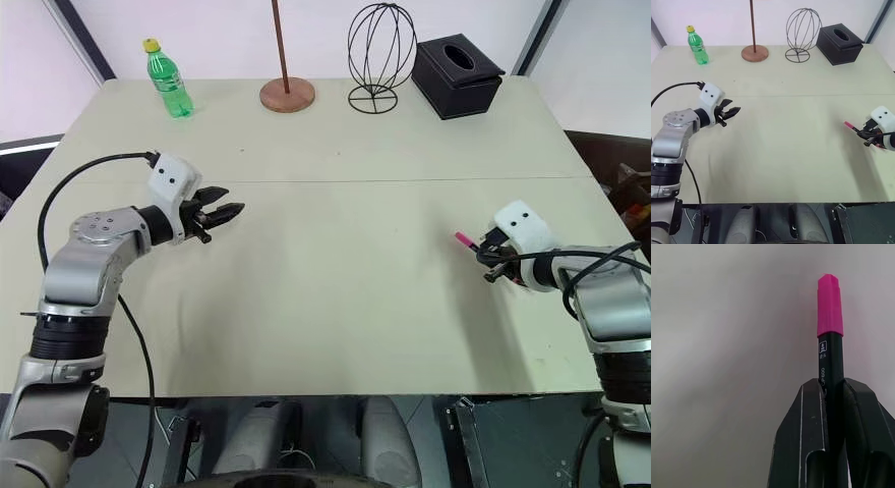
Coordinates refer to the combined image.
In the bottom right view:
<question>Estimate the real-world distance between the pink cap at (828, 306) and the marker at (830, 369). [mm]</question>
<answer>31 mm</answer>
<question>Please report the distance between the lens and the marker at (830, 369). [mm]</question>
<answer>95 mm</answer>
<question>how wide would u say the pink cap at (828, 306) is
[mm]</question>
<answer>11 mm</answer>
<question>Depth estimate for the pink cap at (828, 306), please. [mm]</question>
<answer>102 mm</answer>
